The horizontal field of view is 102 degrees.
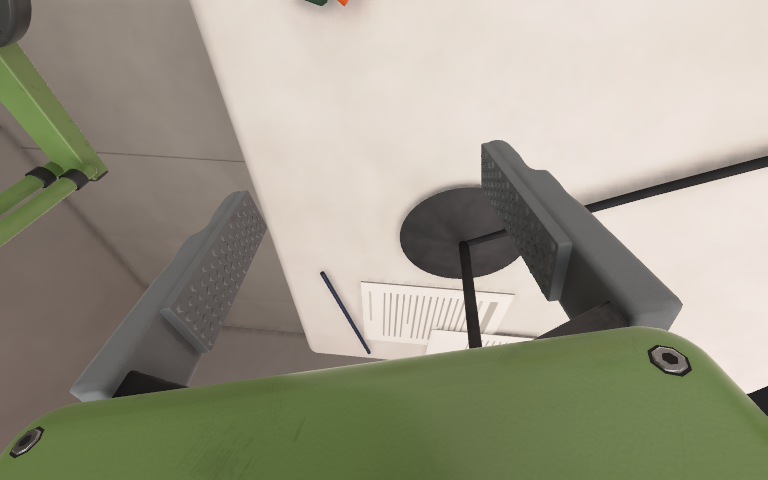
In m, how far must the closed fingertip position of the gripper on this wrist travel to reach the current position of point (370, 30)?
0.36

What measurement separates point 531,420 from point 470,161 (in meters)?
0.52

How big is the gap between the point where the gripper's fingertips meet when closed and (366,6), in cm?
35.8

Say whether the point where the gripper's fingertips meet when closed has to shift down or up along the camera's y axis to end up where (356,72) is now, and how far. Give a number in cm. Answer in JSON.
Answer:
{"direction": "up", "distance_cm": 21.2}

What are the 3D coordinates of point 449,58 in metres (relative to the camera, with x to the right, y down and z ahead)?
(0.087, -0.242, 0.417)

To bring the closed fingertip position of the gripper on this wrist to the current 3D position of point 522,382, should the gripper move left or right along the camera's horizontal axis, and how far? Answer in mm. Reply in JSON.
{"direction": "right", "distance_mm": 27}

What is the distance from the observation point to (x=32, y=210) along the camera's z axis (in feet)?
1.13

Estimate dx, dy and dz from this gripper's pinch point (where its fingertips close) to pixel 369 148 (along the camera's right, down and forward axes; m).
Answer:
(-0.016, -0.129, 0.379)

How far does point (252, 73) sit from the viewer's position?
45.5cm

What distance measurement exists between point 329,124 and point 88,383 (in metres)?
0.48

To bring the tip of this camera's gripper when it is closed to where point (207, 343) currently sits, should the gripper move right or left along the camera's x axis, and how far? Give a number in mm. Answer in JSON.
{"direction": "left", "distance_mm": 48}

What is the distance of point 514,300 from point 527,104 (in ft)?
1.63

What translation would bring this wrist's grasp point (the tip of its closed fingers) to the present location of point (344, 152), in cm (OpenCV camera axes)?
(-5.9, -12.6, 38.8)

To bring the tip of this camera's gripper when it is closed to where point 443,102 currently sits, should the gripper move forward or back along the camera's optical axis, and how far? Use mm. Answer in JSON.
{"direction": "forward", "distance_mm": 314}

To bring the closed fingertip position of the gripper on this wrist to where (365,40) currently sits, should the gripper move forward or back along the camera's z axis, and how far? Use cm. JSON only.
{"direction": "forward", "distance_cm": 26.7}

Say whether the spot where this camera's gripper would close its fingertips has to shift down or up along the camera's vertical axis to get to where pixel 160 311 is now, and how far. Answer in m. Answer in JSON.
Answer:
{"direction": "down", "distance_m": 0.044}

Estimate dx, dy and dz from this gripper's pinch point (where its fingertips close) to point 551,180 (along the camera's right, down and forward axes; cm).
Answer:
(6.2, 0.5, -4.5)

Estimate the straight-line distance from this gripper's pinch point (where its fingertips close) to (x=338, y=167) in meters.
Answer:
0.43

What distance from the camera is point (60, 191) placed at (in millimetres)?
369

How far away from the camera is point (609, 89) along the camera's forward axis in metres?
0.42
